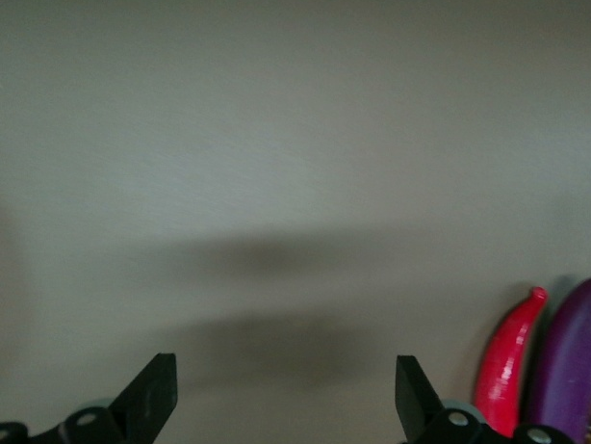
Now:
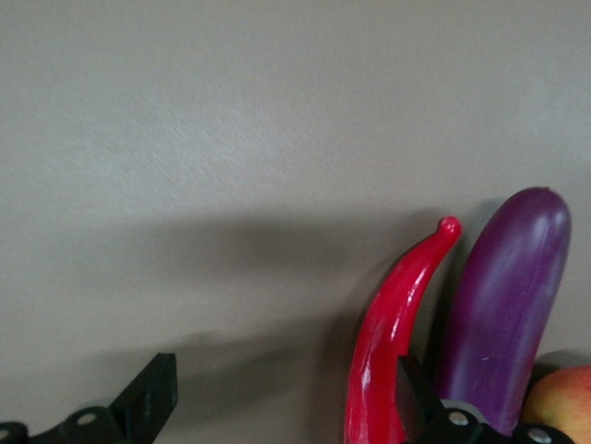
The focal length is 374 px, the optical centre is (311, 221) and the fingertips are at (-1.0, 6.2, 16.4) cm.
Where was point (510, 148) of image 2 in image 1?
[578, 241]
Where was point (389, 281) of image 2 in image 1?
[503, 329]
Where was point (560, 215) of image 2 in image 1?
out of view
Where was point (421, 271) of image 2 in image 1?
[523, 323]
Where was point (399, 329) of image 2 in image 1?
[512, 361]
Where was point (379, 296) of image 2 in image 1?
[497, 339]
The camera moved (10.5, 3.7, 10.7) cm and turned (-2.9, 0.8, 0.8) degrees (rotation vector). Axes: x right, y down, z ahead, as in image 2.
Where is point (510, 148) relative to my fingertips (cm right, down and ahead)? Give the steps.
Same point in image 1: (578, 241)
Lens distortion: small
Corrected for the turn = (578, 241) rotated by (2.9, -0.8, -0.8) degrees = (570, 218)
Parallax in y = 218 − 148 = 70 px
Pixels from centre = 218 − 221 = -3 px
Depth = (focal length × move down − pixels from centre × move ahead) ÷ parallax = (374 × 3.7 − (-3) × 10.7) ÷ 70 = (1383.8 − (-32.1)) ÷ 70 = 1415.9 ÷ 70 = 20.2 cm
Right of the camera = (x − centre x) × depth ÷ focal length = (510 − 311) × 20.2 ÷ 374 = 10.7 cm
Down from the camera = (y − centre y) × depth ÷ focal length = (148 − 221) × 20.2 ÷ 374 = -3.9 cm
From the fingertips = (right, down, depth) − fingertips = (10.7, -3.9, 20.2) − (-1.0, 6.2, 16.4) = (11.7, -10.1, 3.8) cm
Between the fingers? no
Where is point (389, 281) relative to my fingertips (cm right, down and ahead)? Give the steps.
Same point in image 1: (503, 329)
Lens distortion: small
Corrected for the turn = (503, 329) rotated by (2.9, -0.8, -0.8) degrees = (495, 306)
Parallax in x = 495 − 389 = 106 px
Pixels from centre = 495 − 311 = 184 px
Depth = (focal length × move right − pixels from centre × move ahead) ÷ parallax = (374 × 10.5 − 184 × 10.7) ÷ 106 = (3927 − 1968.8) ÷ 106 = 1958.2 ÷ 106 = 18.5 cm
Right of the camera = (x − centre x) × depth ÷ focal length = (389 − 311) × 18.5 ÷ 374 = 3.9 cm
Down from the camera = (y − centre y) × depth ÷ focal length = (281 − 221) × 18.5 ÷ 374 = 3.0 cm
From the fingertips = (right, down, depth) − fingertips = (3.9, 3.0, 18.5) − (-1.0, 6.2, 16.4) = (4.9, -3.2, 2.1) cm
Between the fingers? no
